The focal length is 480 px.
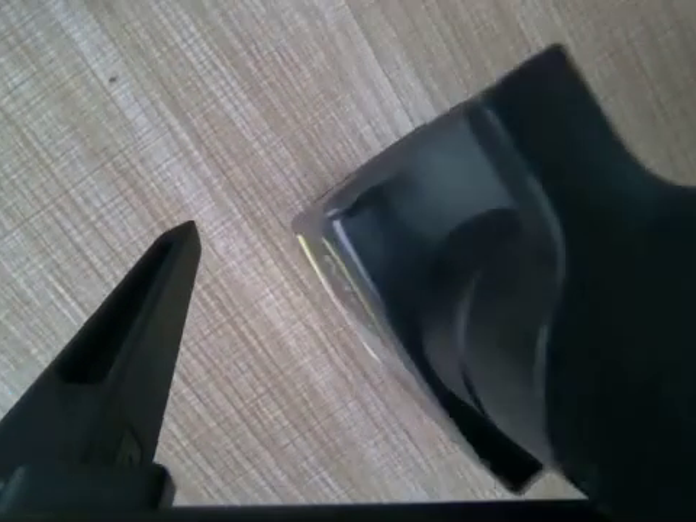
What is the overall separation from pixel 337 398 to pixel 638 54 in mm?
173

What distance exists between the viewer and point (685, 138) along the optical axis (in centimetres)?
18.8

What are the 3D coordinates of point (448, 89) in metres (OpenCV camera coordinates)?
(0.036, -0.062, 0.172)

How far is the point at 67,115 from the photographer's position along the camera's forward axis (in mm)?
156

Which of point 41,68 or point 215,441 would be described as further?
point 215,441

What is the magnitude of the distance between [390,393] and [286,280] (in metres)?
0.063

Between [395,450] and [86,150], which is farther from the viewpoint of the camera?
[395,450]

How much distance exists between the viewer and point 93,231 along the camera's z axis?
165 millimetres

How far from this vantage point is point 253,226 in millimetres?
172

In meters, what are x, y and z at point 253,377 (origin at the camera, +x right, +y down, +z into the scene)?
(-0.037, 0.045, 0.183)

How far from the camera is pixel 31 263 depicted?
0.164m

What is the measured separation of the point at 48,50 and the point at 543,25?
17.0 cm

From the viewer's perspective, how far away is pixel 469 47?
170 mm

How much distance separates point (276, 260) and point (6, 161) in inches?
3.81

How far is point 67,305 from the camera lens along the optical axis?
168 millimetres

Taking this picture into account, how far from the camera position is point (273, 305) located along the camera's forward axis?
0.178m

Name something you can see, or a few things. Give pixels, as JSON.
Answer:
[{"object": "bottle", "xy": [428, 276]}]
